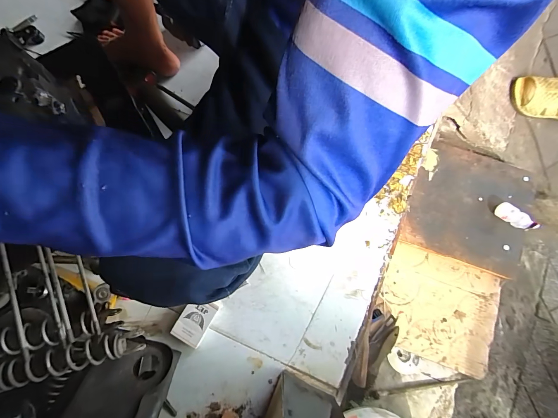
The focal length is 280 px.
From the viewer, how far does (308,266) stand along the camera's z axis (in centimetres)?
58.4

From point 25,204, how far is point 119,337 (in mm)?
456

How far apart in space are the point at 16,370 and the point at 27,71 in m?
0.45

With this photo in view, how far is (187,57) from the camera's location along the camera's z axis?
697mm

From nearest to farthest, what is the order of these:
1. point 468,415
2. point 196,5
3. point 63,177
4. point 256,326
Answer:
point 63,177, point 196,5, point 256,326, point 468,415

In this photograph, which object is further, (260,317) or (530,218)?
(530,218)

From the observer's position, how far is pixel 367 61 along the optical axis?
120 mm

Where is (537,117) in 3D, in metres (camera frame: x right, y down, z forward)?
(0.753, -0.267, 0.827)

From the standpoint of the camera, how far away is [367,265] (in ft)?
1.93

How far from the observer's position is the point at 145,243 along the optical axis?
14.5 cm

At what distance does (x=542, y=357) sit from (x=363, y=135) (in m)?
1.19

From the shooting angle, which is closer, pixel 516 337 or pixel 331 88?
pixel 331 88

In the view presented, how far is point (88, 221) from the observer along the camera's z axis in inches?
5.20

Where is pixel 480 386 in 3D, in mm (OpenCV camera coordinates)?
(619, 547, 876)

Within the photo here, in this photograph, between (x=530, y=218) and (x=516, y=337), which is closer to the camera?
(x=530, y=218)

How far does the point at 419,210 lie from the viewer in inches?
28.34

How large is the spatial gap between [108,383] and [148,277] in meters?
0.43

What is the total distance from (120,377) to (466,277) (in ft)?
2.61

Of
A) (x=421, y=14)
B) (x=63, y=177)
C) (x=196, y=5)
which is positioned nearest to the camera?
(x=421, y=14)

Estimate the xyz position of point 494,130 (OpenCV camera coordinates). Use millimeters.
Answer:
(587, -214, 773)

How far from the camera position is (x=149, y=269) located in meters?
0.20

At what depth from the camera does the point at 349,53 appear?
12.0 centimetres

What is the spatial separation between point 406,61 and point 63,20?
0.96 m
